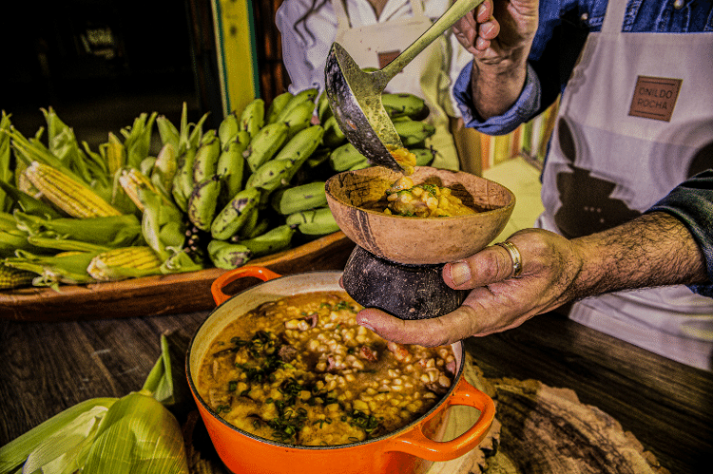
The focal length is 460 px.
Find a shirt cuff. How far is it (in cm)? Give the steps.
Location: (506, 119)
Opposite edges: (457, 104), (539, 104)
Size in pixels = 539 - 457 = 82 px
True size ≈ 9.7 cm
Depth = focal length · true size / size in pixels = 460 · 9.7 / 82 = 54.4 cm
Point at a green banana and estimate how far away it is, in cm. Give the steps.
Location: (287, 161)
Opposite edges: (259, 187), (321, 127)
Size in pixels = √((321 - 259)² + (187 - 127)²) = 86 px
True size ≈ 9.6 cm
Depth = focal length · true size / size in pixels = 460 · 9.6 / 86 = 51.3 cm
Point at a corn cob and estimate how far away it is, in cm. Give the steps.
Location: (67, 193)
Opposite edges: (26, 169), (120, 215)
Size in pixels = √((120 - 26)² + (215 - 169)²) = 105 px
True size ≈ 11.8 cm
Depth = focal length · true size / size in pixels = 460 · 11.8 / 105 = 51.7 cm
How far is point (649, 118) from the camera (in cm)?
48.7
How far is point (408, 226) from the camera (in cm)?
26.6
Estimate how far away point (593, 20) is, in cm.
51.5
